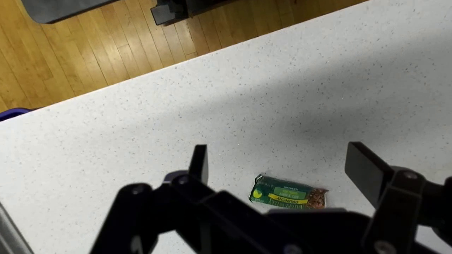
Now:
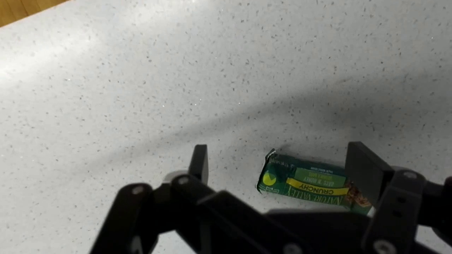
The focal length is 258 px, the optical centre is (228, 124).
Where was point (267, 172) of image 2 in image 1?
[256, 189]
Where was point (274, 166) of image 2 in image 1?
[260, 186]
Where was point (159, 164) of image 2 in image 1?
hidden
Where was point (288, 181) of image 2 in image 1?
[269, 195]
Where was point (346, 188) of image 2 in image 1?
[306, 199]
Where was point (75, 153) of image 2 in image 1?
[126, 175]
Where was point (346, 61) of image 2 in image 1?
[307, 119]
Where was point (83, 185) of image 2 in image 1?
hidden
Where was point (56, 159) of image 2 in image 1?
[113, 179]
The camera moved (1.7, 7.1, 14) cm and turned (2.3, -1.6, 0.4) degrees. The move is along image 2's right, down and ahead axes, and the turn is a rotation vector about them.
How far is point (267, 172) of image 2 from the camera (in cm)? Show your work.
Same point in image 1: (256, 189)
Lens distortion: small
With the camera's turn undone = (256, 189) rotated by (-2.3, 1.6, -0.4) degrees = (264, 200)
Disparity in y = 200 - 172 = 28 px
Pixels from centre = 200 - 124 = 76 px
Depth = (focal length * move down - pixels from centre * move ahead) / disparity = (258 * 7.1 - 76 * 14) / 28 = (1831.8 - 1064) / 28 = 767.8 / 28 = 27.4 cm
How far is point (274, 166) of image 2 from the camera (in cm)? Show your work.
Same point in image 1: (260, 186)
Lens distortion: small
With the camera's turn undone = (260, 186) rotated by (-2.3, 1.6, -0.4) degrees = (268, 197)
Disparity in y = 197 - 166 = 31 px
Pixels from centre = 197 - 124 = 73 px
Depth = (focal length * move down - pixels from centre * move ahead) / disparity = (258 * 7.1 - 73 * 14) / 31 = (1831.8 - 1022) / 31 = 809.8 / 31 = 26.1 cm
